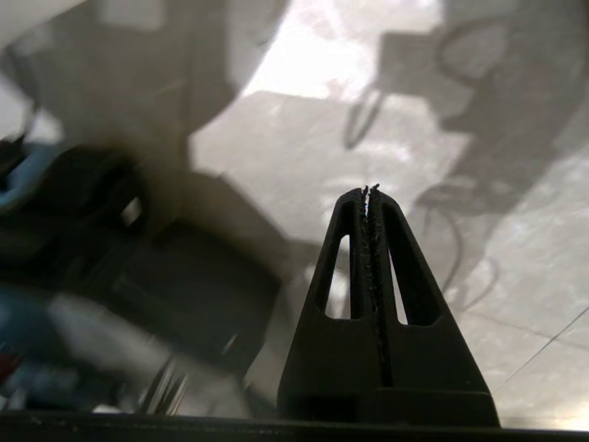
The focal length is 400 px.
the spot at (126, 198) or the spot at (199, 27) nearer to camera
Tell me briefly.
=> Closer: the spot at (199, 27)
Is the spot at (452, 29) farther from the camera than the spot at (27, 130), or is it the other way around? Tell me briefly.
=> The spot at (27, 130) is deeper.
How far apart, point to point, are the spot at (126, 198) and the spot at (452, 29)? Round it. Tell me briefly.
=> Somewhere around 42 cm.
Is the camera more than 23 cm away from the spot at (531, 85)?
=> yes
